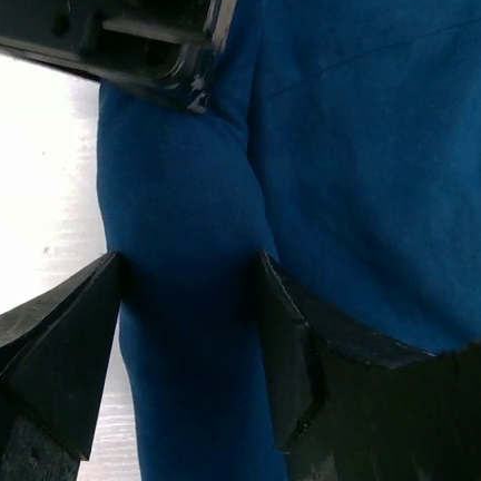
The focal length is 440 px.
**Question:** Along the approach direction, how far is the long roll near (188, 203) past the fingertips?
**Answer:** 1.5 cm.

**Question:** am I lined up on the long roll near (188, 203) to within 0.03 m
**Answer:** Yes.

